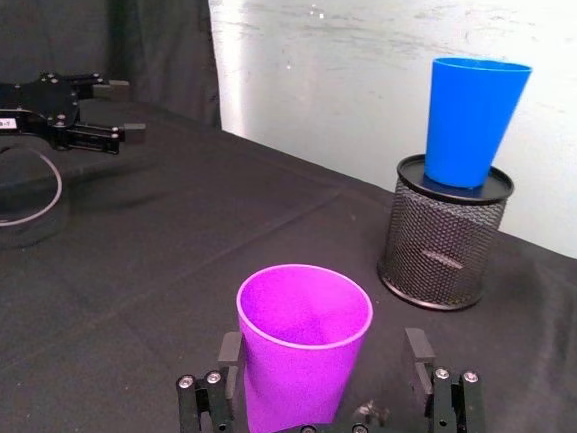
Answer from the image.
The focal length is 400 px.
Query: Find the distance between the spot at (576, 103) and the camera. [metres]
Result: 0.573 metres
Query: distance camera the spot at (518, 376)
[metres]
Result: 0.251 metres
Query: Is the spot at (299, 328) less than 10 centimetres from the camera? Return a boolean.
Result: false
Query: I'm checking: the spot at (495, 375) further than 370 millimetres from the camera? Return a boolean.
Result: false
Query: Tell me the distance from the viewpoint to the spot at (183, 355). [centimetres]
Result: 25.6 centimetres
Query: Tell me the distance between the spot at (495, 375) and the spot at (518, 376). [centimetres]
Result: 1.5 centimetres
